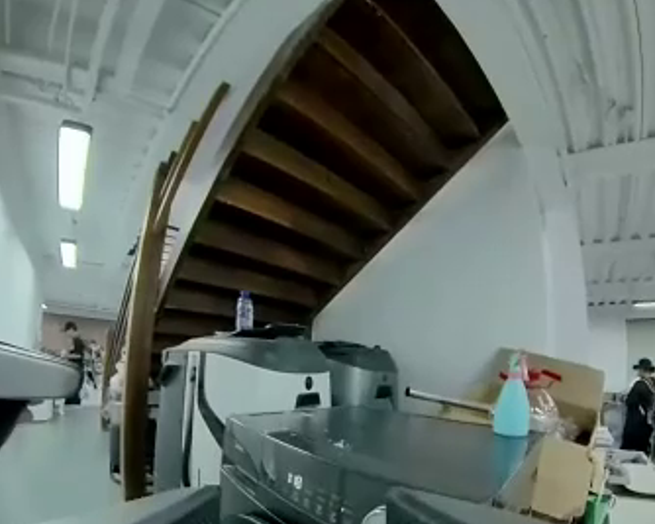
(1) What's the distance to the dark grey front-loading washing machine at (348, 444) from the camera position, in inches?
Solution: It's 17.4 in away.
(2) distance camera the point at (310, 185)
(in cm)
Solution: Estimated at 168.4 cm.
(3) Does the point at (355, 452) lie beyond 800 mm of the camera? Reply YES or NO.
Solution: NO
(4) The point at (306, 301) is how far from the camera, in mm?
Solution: Looks like 2367 mm.
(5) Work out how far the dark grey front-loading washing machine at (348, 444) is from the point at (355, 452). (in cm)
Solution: Close to 4.7 cm.
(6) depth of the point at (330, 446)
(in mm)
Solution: It's 425 mm away.
